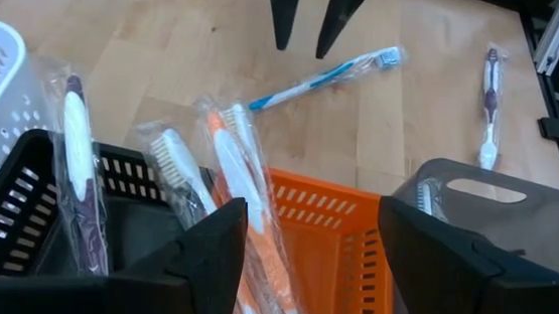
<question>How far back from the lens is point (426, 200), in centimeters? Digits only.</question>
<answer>21.6</answer>
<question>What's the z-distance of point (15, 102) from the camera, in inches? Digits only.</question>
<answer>6.6</answer>
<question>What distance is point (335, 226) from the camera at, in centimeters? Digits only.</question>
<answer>24.0</answer>
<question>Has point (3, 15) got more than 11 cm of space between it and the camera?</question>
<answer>yes</answer>
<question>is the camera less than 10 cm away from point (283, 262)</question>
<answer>no</answer>
